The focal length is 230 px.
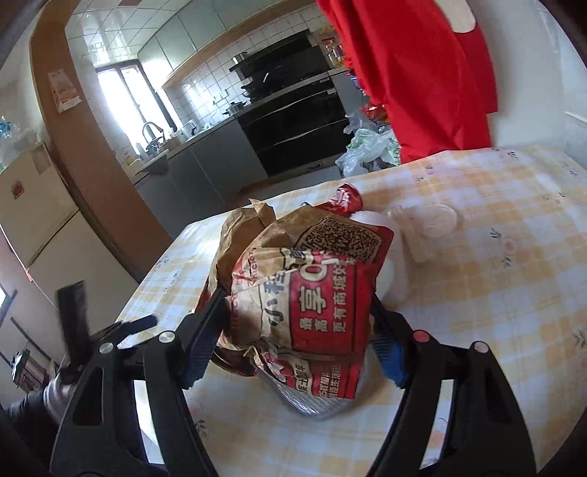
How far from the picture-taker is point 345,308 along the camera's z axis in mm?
89

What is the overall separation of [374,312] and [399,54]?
44.1cm

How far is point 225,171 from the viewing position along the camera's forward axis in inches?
80.66

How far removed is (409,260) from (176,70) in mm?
2753

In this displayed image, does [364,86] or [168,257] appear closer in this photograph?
[364,86]

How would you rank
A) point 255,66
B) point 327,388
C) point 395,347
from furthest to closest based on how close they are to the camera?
point 255,66 > point 327,388 > point 395,347

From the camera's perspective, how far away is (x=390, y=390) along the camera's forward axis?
152 millimetres

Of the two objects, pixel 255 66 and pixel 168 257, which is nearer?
pixel 168 257

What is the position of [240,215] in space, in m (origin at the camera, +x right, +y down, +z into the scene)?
(-0.037, -0.013, 0.152)

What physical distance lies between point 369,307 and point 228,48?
278.1cm

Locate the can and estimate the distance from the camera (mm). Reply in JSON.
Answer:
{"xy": [345, 200], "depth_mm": 347}

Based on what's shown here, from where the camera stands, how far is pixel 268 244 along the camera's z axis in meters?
0.119

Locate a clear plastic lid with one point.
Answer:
(437, 220)

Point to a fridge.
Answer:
(37, 220)

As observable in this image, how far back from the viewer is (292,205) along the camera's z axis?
1.667ft

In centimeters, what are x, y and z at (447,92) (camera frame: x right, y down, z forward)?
(29.5, -27.4, 29.1)

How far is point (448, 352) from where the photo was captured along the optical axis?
0.064 metres

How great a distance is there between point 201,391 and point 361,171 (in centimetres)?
111.0

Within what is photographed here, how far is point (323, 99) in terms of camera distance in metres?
1.561

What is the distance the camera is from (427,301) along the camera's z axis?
0.202 metres
